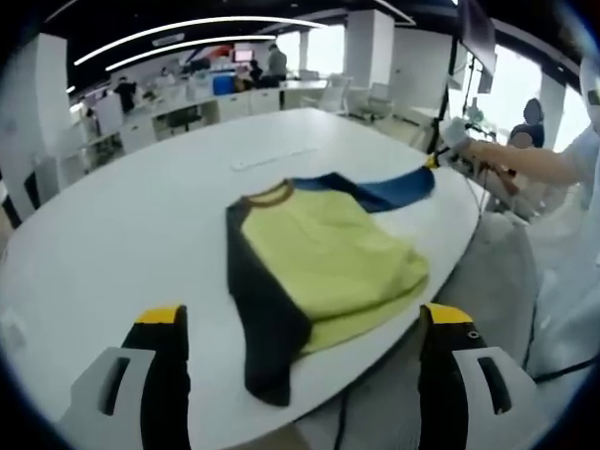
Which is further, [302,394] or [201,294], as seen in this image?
[201,294]

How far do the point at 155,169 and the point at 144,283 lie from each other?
0.505 m

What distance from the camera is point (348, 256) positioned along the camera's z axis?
358 mm

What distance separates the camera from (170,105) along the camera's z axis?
66.77 inches

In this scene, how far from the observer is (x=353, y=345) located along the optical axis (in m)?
0.249

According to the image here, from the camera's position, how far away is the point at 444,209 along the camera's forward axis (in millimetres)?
478

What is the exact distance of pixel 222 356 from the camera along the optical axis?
230 millimetres

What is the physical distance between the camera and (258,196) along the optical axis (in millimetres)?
488

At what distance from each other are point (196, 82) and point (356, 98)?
259.4 centimetres

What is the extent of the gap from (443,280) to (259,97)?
2.579 metres

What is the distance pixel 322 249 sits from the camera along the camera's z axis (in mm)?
373

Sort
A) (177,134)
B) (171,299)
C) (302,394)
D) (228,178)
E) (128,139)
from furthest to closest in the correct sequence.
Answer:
(177,134) > (128,139) > (228,178) > (171,299) > (302,394)

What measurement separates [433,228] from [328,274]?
28.8 centimetres

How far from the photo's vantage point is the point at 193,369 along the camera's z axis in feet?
0.684

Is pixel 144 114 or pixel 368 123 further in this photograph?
pixel 368 123

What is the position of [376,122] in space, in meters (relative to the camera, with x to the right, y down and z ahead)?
(1.569, -2.073, 3.730)

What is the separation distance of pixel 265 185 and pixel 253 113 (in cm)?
218.2

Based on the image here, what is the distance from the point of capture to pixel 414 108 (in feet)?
6.271

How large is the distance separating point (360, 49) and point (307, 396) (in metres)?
4.852

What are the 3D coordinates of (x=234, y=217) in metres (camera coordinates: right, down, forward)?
(-0.138, -0.016, 0.433)

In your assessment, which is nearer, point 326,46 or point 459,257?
point 459,257

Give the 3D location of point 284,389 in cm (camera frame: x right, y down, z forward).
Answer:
(-1.9, 20.3, 20.1)

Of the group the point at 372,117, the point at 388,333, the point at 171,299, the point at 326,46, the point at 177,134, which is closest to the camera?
the point at 388,333
